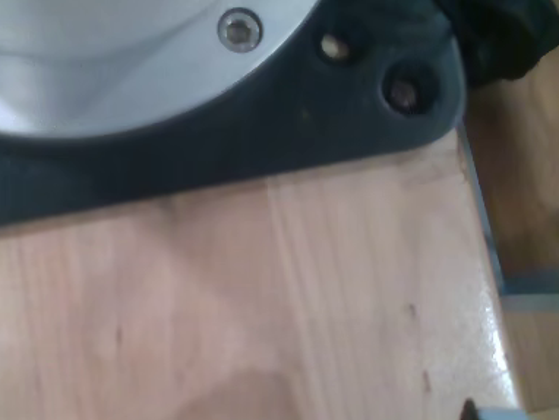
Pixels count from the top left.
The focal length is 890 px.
Input: At what distance from the camera does the black base plate at (120, 163) appear? In inches, please. Leave out the unit.
Output: 6.3
Input: At what distance from the camera does the spot at (70, 287) appear? In inches, please. Leave out the unit.
Output: 7.0
Input: At what distance from the camera does the spot at (182, 37) appear? In inches, please. Leave out the unit.
Output: 5.2
Input: At what distance from the camera does the spot at (436, 250) appear? In inches, please. Leave out the unit.
Output: 7.5
